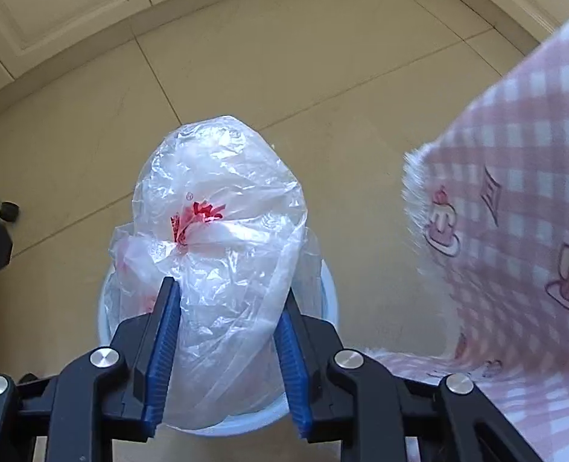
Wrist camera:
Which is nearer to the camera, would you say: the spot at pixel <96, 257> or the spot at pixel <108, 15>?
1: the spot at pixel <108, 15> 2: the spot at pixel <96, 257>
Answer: 2
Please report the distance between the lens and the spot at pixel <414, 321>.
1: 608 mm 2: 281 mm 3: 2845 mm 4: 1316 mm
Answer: 1
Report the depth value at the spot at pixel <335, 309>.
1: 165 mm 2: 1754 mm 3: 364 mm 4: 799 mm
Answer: 3
